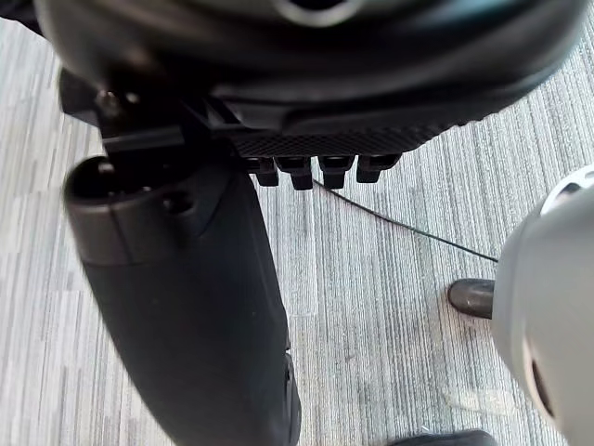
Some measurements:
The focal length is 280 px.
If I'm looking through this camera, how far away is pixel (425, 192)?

Approximately 22.7 inches.

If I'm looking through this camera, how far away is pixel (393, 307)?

Approximately 22.0 inches.

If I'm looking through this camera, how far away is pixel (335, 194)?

Approximately 25.3 inches.

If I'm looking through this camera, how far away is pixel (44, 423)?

Approximately 32.7 inches.

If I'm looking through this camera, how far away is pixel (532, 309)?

Approximately 6.0 inches.

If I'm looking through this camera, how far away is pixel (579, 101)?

Approximately 20.1 inches.

